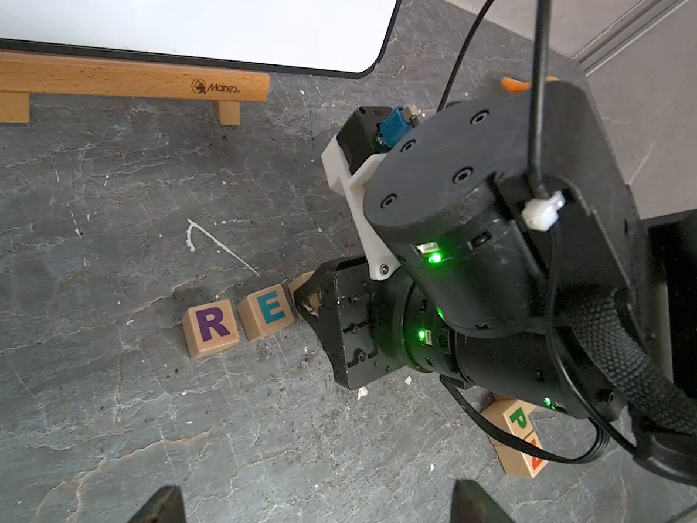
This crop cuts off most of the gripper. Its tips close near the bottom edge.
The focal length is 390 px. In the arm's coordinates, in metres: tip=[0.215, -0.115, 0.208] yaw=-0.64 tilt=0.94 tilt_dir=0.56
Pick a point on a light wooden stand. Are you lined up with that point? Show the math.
Light wooden stand: at (16, 74)
Spot straight below the gripper: (184, 479)
Error right in the image ≈ -0.130 m
Error up in the image ≈ 0.208 m
Image right, in the arm's axes = (cos(yaw), sin(yaw)) = (cos(-0.64), sin(-0.64)) = (0.802, -0.597)
Image up, in the arm's axes = (-sin(yaw), cos(yaw)) = (0.597, 0.802)
Move = error right · image right + error up · image up = -0.130 · (0.802, -0.597) + 0.208 · (0.597, 0.802) = (0.020, 0.244) m
New position = tip + move = (0.215, -0.115) + (0.020, 0.244) = (0.235, 0.129) m
Distance to move = √(0.020² + 0.244²) = 0.245 m
Lined up (within 0.02 m)? 0.245 ≥ 0.02, so no
